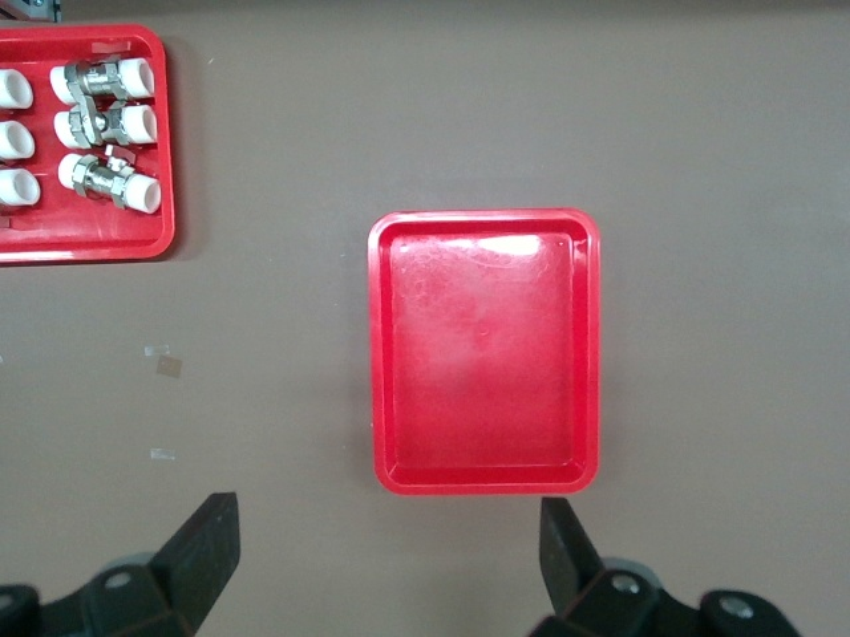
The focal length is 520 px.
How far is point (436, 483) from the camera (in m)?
0.61
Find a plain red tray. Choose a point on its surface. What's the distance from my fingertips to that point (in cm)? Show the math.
Where the fingertips would meet: pixel (394, 507), depth: about 16.4 cm
Plain red tray: pixel (485, 297), depth: about 62.0 cm
Forward = object depth - fingertip depth = 62.0 - 16.4 = 45.6 cm
Right of the fingertips: about 7.9 cm
Down from the fingertips: about -8.7 cm
Total distance = sqrt(forward^2 + right^2 + down^2) = sqrt(45.6^2 + 7.9^2 + (-8.7)^2) = 47.1 cm
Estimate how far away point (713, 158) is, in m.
0.60
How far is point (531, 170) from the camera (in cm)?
60.8
